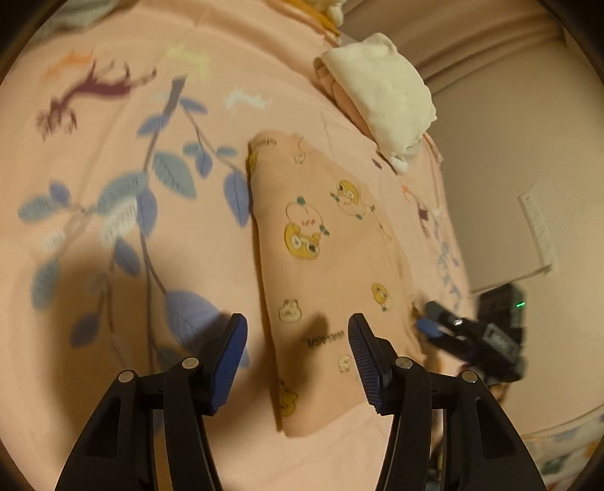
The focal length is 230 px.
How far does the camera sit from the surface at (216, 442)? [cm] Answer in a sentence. The surface at (216, 442) is at a depth of 8.3 centimetres.
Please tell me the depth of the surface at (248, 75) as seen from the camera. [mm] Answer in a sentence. Looking through the camera, the surface at (248, 75) is about 210 millimetres away.
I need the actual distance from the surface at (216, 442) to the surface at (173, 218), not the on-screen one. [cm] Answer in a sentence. The direct distance between the surface at (216, 442) and the surface at (173, 218) works out to 12.2 centimetres.
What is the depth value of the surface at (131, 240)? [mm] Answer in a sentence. The camera is separated from the surface at (131, 240) by 92 millimetres.
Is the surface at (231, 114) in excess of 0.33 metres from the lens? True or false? False
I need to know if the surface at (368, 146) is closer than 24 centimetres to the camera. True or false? False
